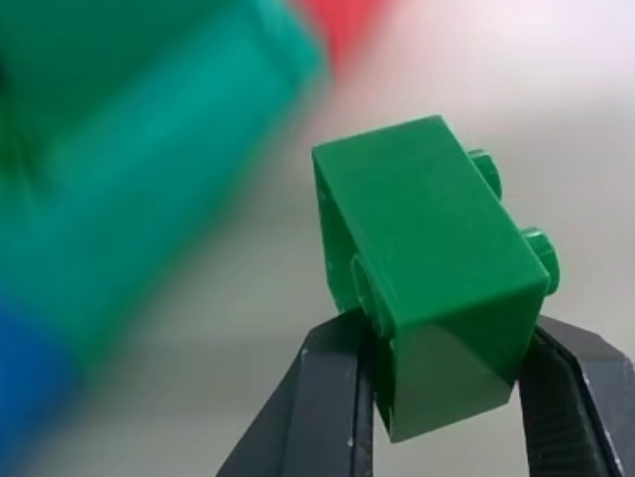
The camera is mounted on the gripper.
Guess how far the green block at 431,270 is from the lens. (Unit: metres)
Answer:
0.081 m
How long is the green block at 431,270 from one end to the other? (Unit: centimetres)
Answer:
4.4 cm
